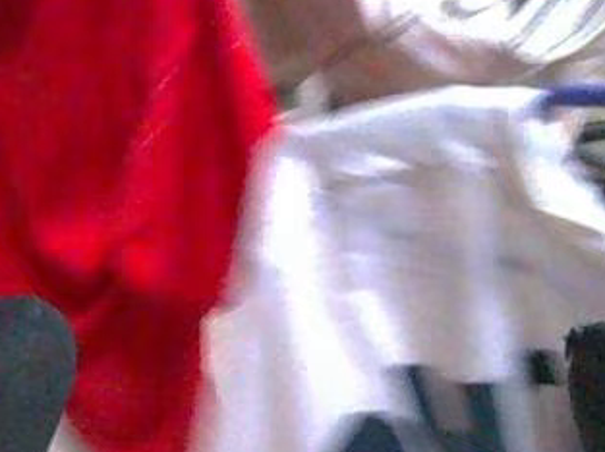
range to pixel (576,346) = 10 centimeters
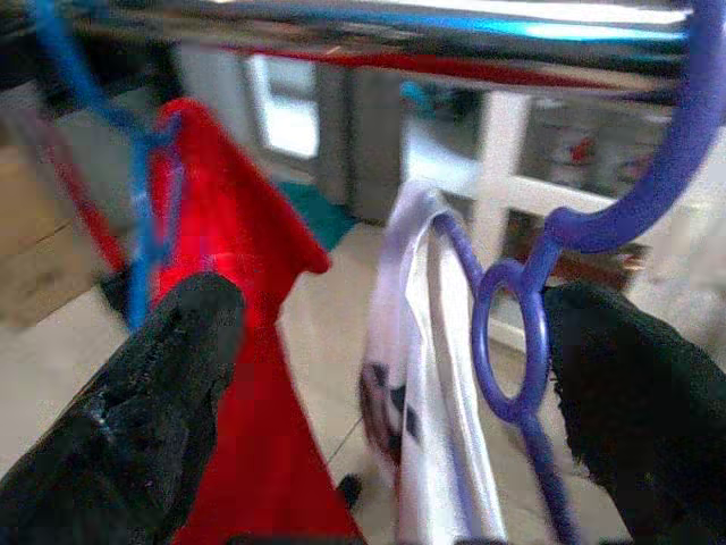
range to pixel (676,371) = 7 centimeters
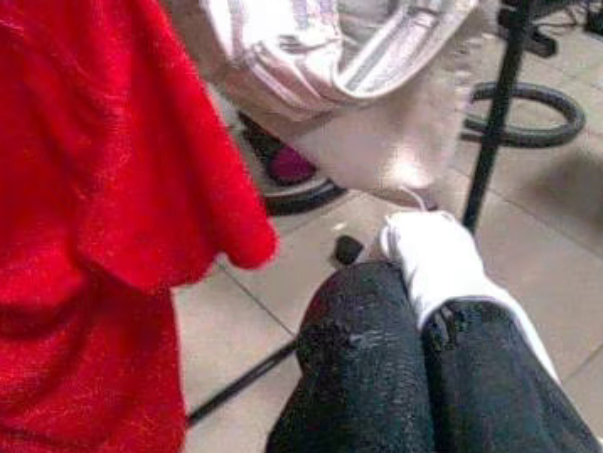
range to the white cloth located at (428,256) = 9 centimeters
